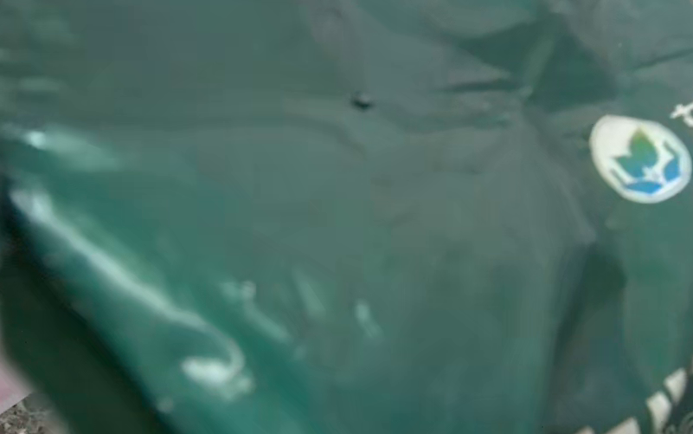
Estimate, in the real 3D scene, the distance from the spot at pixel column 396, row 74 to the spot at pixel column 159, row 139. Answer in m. 0.03
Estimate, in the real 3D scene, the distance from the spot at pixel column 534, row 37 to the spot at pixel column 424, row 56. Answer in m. 0.02
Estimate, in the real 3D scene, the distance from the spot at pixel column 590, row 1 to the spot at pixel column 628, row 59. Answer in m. 0.01
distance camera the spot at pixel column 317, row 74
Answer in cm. 7
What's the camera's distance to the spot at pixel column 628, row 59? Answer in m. 0.09
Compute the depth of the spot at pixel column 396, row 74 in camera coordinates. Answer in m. 0.08
